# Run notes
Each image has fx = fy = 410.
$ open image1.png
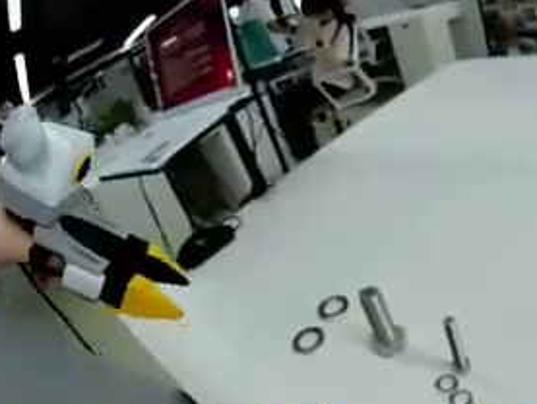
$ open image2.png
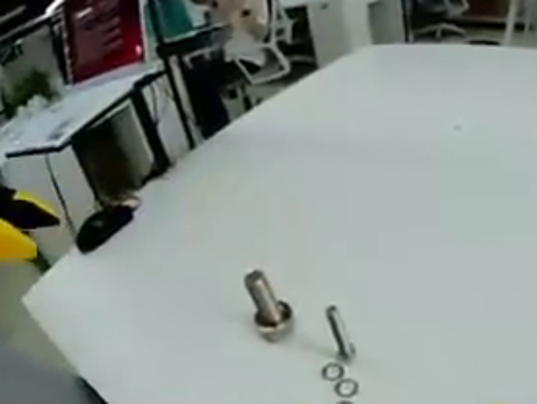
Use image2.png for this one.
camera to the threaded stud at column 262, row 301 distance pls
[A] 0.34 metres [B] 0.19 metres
A
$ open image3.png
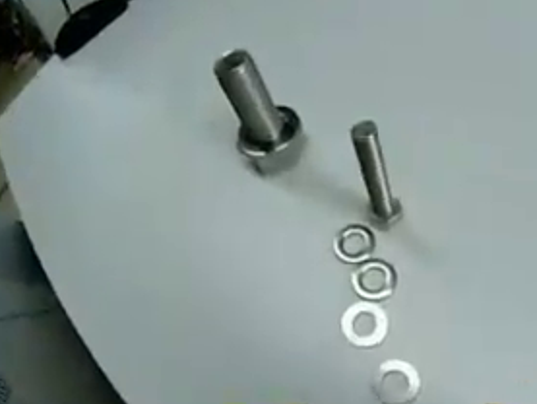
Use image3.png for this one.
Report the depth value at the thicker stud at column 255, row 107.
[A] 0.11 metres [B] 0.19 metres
B
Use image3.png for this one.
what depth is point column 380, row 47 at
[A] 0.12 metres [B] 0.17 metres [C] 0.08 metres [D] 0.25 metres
D
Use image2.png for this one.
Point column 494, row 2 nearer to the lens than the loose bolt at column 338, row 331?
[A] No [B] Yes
A
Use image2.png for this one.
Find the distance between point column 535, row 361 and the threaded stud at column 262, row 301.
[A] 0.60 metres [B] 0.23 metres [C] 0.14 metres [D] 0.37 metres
B
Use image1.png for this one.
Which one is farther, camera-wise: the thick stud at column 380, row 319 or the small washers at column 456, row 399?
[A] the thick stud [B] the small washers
A
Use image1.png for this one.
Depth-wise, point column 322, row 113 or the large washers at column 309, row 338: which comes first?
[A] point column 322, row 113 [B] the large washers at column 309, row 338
B
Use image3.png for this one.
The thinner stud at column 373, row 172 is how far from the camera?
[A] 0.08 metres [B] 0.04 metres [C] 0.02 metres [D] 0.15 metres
D
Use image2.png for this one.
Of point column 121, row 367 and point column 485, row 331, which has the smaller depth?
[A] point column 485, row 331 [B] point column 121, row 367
A
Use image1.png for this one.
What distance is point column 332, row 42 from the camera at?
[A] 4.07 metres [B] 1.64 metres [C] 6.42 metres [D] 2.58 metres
D
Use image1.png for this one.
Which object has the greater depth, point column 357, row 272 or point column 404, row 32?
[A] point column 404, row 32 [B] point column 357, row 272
A
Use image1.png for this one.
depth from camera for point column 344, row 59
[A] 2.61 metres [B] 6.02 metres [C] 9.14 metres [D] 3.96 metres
A
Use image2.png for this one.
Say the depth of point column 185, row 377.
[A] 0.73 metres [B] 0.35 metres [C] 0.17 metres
B
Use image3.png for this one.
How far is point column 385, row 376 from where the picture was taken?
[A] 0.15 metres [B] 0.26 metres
A
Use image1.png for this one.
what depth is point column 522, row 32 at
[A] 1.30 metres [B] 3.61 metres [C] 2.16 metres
B
